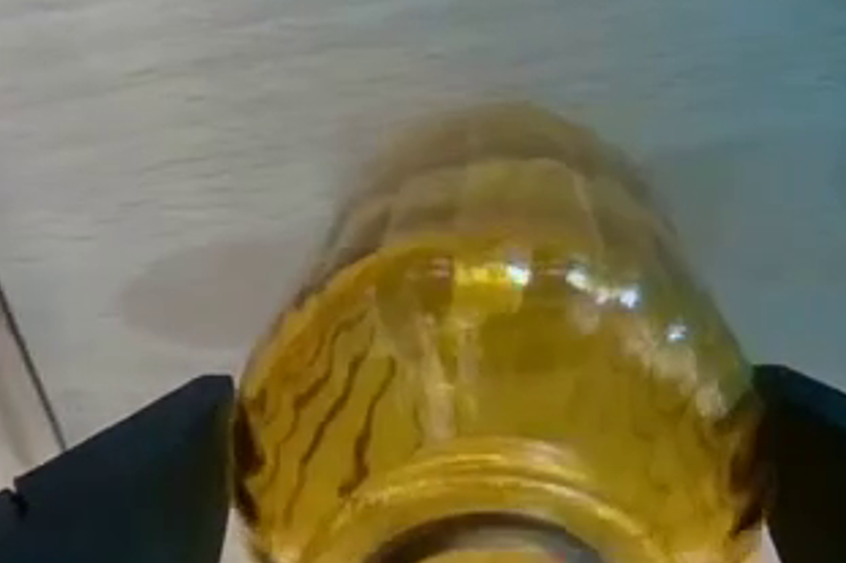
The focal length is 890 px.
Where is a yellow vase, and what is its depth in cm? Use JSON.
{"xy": [496, 466], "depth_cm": 7.9}
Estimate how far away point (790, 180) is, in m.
0.150
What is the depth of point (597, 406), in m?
0.083
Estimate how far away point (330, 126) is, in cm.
15.4
